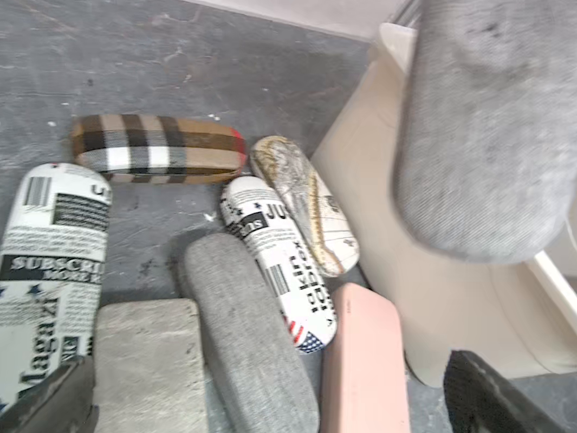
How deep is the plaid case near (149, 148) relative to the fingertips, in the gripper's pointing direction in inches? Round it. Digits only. 9
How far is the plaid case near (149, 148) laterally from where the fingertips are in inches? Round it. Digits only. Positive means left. 4
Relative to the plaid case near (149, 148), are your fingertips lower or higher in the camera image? lower
